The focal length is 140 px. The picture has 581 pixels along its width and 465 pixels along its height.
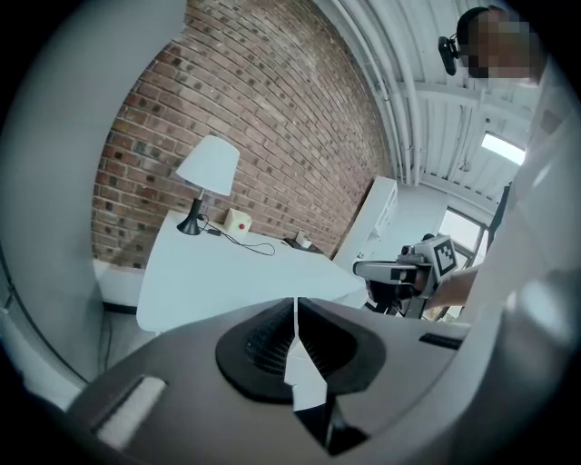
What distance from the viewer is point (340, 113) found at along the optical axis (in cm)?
90.1

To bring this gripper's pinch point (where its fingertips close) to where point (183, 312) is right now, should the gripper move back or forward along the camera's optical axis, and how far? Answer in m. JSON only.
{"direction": "forward", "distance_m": 0.091}

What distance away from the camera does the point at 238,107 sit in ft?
1.714

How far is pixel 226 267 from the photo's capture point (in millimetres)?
417

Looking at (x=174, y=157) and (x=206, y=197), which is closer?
(x=174, y=157)

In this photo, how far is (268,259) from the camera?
0.640 m

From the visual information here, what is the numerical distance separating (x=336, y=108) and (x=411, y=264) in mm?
1233

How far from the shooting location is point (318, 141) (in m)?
0.902

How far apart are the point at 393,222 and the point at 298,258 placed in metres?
2.403

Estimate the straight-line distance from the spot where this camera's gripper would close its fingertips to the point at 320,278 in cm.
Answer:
67.0

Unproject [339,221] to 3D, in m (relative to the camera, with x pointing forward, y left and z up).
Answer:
(1.556, -0.545, 0.104)

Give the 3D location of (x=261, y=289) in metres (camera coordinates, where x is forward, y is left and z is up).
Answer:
(0.410, 0.097, -0.189)

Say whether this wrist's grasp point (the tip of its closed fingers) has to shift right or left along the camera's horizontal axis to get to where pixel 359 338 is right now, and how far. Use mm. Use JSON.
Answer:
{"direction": "right", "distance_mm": 23}

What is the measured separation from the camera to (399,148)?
1.612 m

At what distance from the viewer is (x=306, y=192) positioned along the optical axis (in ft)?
3.465

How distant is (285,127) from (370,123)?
118.0 centimetres

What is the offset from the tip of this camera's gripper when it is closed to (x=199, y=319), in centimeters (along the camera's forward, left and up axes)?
(10.1, 19.1, -12.2)

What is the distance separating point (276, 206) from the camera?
0.943 meters

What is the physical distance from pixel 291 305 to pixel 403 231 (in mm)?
2916

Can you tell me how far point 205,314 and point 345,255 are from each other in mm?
1686

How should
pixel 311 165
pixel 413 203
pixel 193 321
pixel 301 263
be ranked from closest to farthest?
pixel 193 321
pixel 301 263
pixel 311 165
pixel 413 203

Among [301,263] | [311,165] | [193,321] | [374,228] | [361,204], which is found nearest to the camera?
[193,321]

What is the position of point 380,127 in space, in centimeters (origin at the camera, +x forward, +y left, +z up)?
(134.4, -114.1, 132.7)

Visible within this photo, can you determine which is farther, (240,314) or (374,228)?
(374,228)

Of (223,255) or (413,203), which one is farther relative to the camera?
(413,203)

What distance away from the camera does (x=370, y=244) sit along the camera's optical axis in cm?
212.4

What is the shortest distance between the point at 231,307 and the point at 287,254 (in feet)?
1.830
